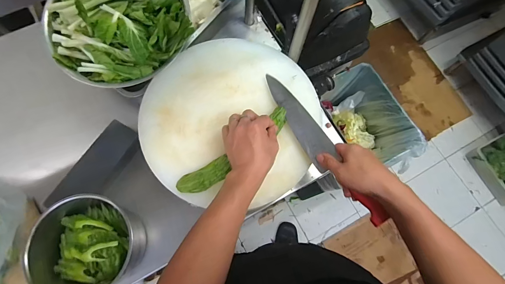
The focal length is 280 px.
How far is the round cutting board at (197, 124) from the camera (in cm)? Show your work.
Edge pixels: (137, 123), (322, 123)
Real size ≈ 37.0 cm
Apparent size = 322 - 137 = 185 px
Distance = focal length * real size / apparent size = 280 * 37.0 / 185 = 56.0 cm
